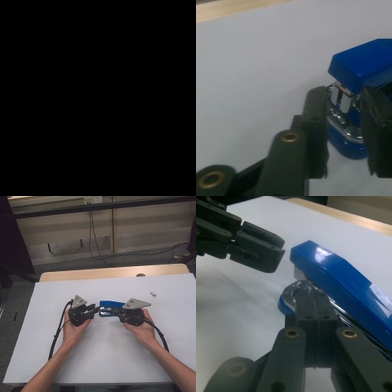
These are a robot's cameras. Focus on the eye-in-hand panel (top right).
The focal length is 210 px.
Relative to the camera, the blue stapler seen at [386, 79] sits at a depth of 0.107m.
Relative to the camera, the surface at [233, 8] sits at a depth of 0.328m.
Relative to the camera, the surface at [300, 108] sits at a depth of 0.166m.
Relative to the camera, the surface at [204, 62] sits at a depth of 0.206m.
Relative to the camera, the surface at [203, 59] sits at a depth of 0.209m.
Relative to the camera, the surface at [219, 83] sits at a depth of 0.187m.
